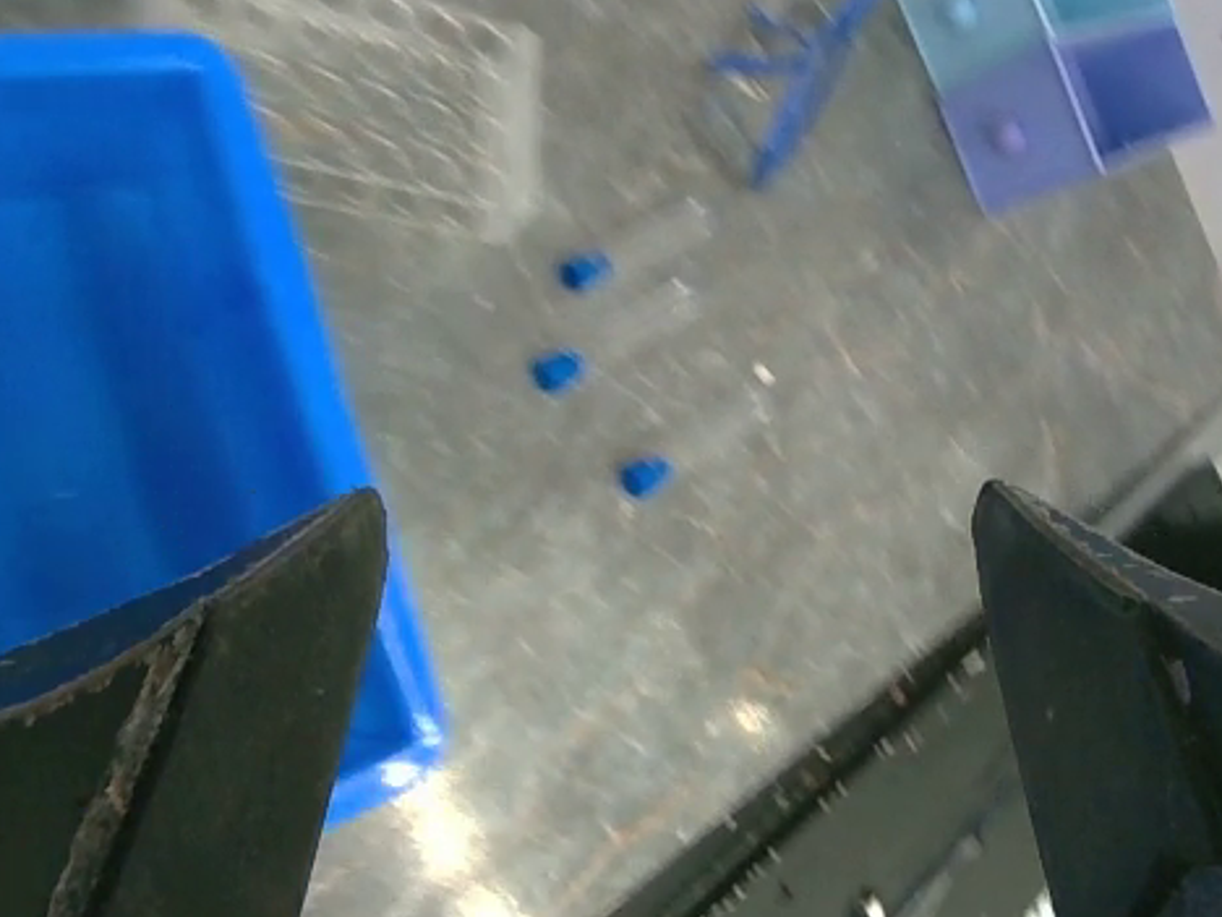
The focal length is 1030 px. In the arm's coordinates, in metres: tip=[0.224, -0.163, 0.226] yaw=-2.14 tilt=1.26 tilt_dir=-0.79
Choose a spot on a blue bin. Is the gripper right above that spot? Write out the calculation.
Blue bin: pixel (90, 401)
Where the gripper would land: (290, 611)
Error right in the picture: about -0.066 m
Error up in the picture: about 0.056 m
Picture right, in the arm's axes = (cos(yaw), sin(yaw)) = (cos(-2.14), sin(-2.14)) = (-0.539, -0.842)
Picture up, in the arm's axes = (-sin(yaw), cos(yaw)) = (0.842, -0.539)
Move = error right * picture right + error up * picture up = -0.066 * (-0.539, -0.842) + 0.056 * (0.842, -0.539) = (0.083, 0.025) m
Target = tip + move = (0.224, -0.163) + (0.083, 0.025) = (0.307, -0.138) m
Distance to move = sqrt(0.083^2 + 0.025^2) = 0.087 m
Lined up (within 0.02 m)? 0.087 >= 0.02, so no
